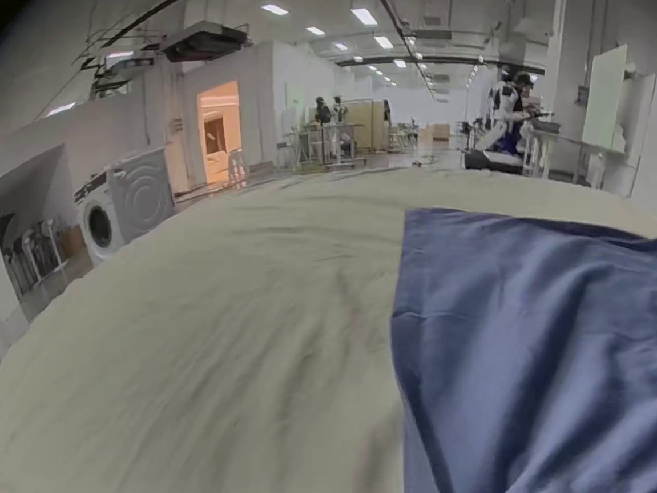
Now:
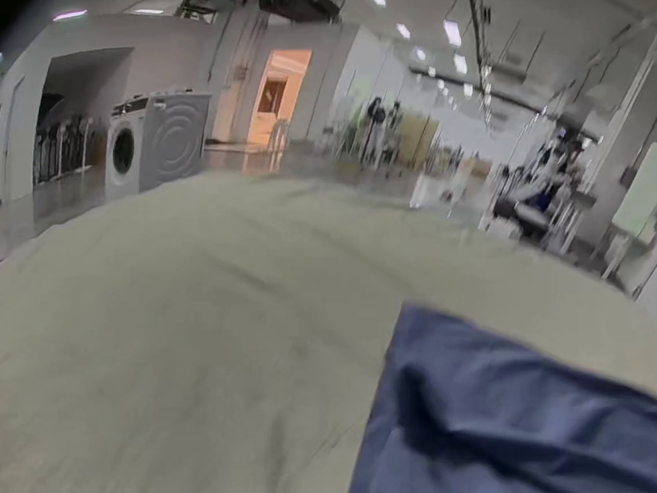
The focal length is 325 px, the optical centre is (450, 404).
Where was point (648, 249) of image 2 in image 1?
[624, 158]
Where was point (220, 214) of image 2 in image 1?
[234, 212]
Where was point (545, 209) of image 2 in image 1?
[514, 151]
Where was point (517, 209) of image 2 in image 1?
[487, 157]
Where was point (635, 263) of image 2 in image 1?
[616, 174]
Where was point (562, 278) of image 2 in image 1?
[542, 185]
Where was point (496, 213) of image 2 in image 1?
[469, 167]
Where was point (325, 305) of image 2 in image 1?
[350, 224]
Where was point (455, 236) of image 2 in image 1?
[434, 176]
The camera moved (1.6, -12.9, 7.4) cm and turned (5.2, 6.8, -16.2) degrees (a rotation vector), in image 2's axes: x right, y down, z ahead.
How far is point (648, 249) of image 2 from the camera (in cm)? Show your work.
Same point in image 1: (624, 158)
Lens distortion: too large to triangulate
Depth by eye ~ 311.3 cm
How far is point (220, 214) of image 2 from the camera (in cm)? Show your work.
Same point in image 1: (234, 212)
Lens distortion: too large to triangulate
Depth by eye ~ 38.1 cm
